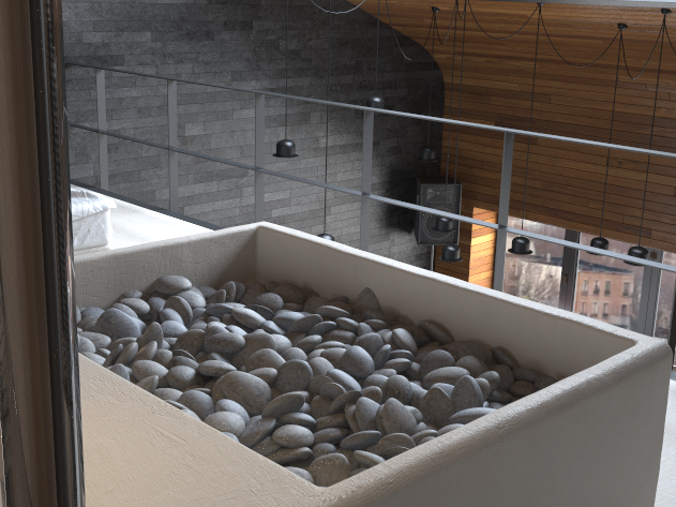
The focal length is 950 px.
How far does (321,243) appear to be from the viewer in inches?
144

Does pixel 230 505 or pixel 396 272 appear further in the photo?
pixel 396 272

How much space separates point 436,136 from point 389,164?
2.60ft

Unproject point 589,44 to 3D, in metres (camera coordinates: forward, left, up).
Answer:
(8.23, -2.19, 1.82)

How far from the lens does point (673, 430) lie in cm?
348

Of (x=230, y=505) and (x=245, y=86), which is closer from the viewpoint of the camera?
(x=230, y=505)

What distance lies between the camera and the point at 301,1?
8.84m

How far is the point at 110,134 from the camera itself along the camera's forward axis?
7.06 m

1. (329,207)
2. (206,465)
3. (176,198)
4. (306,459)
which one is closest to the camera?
(206,465)

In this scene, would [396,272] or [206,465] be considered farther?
[396,272]

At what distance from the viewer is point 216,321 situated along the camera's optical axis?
10.9 feet

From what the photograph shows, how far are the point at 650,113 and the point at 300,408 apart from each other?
23.3 feet

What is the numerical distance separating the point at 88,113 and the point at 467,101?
4.43m

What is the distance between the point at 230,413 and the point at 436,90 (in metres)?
8.32

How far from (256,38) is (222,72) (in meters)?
0.48

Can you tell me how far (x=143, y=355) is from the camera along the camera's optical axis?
9.40ft

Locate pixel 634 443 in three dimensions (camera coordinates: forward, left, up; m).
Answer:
(2.65, -0.83, -0.53)

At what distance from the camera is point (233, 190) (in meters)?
8.75

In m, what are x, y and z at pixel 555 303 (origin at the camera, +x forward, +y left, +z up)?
(10.52, -2.42, -0.56)

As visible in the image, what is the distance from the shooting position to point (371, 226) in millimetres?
10170

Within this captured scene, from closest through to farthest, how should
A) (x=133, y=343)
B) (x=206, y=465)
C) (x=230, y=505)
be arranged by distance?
(x=230, y=505)
(x=206, y=465)
(x=133, y=343)

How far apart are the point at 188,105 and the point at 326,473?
6326 millimetres

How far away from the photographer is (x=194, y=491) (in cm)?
186
